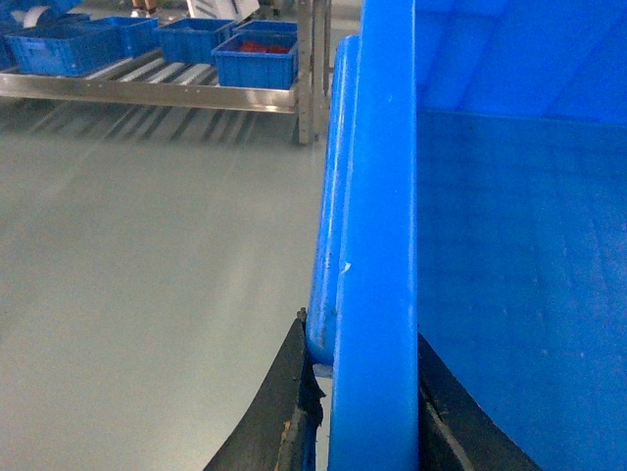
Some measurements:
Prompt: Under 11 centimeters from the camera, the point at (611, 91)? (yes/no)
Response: No

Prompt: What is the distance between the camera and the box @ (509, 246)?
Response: Close to 25.1 centimeters.

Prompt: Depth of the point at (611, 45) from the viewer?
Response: I'd say 23.0 centimeters.

